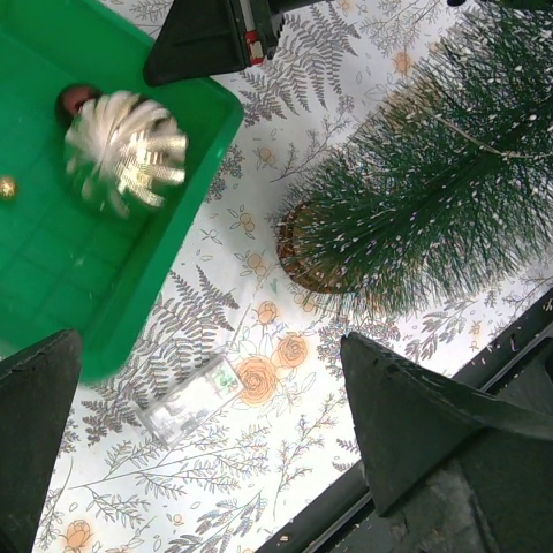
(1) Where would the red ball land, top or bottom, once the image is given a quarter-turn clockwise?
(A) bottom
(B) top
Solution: (B) top
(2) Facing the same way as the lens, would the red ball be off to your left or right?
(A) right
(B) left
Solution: (B) left
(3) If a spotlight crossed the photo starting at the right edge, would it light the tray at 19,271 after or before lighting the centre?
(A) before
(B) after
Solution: (B) after
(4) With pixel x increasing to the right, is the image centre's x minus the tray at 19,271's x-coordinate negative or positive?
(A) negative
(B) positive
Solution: (B) positive
